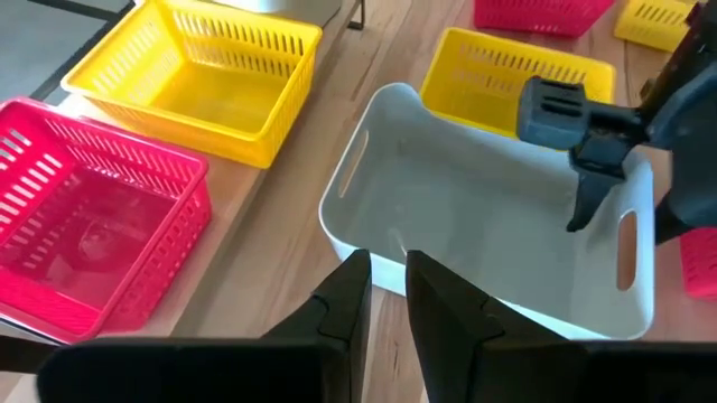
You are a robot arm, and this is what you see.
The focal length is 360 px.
<question>From the wrist camera view, how far is the yellow basket seen at <197, 72> from the fingertips?</question>
<answer>Right now, the yellow basket seen at <197, 72> is 0.357 m from the gripper tips.</answer>
<question>Give me the in-plane correction for aiming the gripper at the red basket seen at <561, 17>.</question>
<answer>In its own frame, the gripper should go toward the red basket seen at <561, 17> by 0.208 m right and 0.115 m up.</answer>
<question>What is the remaining forward travel for the fingers to reach the red basket seen at <561, 17>?</question>
<answer>The gripper's remaining advance to be level with the red basket seen at <561, 17> is 0.344 m.</answer>
